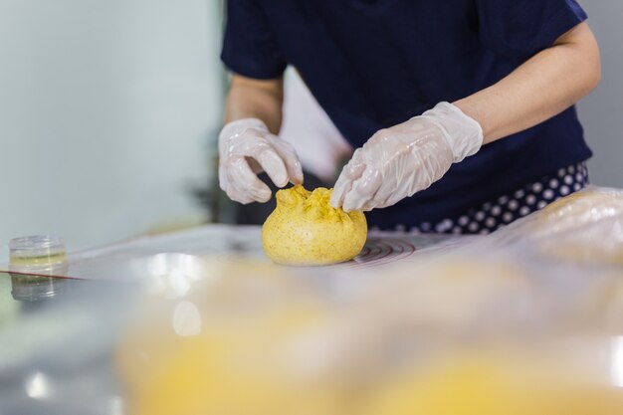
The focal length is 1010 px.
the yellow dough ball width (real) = 11.7 cm
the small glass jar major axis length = 6.6 cm
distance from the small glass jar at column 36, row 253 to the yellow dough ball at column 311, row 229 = 33.1 cm
